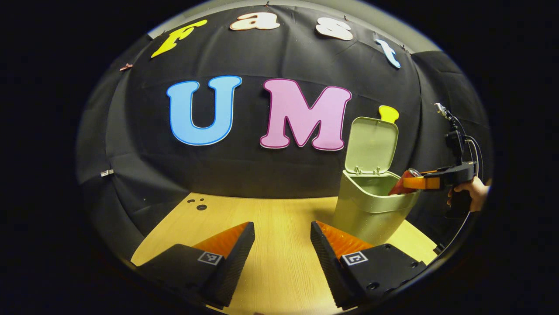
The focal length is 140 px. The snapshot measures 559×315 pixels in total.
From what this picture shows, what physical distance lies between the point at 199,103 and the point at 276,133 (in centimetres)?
33.7

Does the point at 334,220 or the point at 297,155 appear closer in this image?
the point at 334,220

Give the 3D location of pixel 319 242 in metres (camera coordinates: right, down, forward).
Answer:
(0.036, 0.081, 0.103)

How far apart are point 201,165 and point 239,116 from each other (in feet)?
0.996

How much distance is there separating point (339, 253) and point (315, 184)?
1.903 feet

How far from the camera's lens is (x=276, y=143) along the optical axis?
0.530 m

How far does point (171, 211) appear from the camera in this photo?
0.493 m

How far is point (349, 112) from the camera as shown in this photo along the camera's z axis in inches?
19.40

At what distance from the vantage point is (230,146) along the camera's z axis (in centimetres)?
52.3

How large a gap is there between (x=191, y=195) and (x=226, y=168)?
352 millimetres

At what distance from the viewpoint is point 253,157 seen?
21.83 inches

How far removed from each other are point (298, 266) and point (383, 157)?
1.571ft

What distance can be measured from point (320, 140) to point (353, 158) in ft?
0.587

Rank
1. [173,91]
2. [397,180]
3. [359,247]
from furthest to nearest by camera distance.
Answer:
[173,91] > [397,180] > [359,247]

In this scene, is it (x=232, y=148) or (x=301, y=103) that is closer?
(x=301, y=103)

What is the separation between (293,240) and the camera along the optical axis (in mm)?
417

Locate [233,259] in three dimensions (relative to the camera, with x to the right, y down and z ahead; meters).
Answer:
(-0.033, 0.078, 0.072)

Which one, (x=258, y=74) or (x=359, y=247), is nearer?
(x=359, y=247)

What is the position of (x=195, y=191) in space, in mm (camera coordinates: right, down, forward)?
(-456, 181, 644)

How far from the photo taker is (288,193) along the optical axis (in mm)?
656

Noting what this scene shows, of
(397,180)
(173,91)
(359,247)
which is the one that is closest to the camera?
(359,247)

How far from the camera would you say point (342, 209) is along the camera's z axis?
1.209 ft

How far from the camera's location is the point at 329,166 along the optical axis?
1.962 ft
